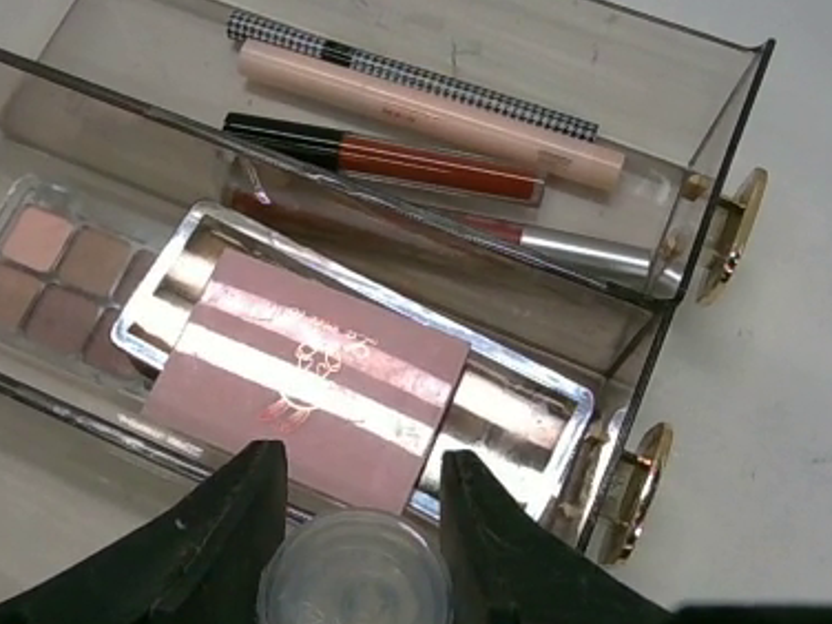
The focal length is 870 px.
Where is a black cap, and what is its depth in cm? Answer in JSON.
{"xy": [284, 131], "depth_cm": 27.2}
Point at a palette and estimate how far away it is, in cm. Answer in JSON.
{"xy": [54, 273], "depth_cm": 26.4}
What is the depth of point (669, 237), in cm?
25.1
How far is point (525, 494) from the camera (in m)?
0.225
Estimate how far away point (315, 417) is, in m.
0.220
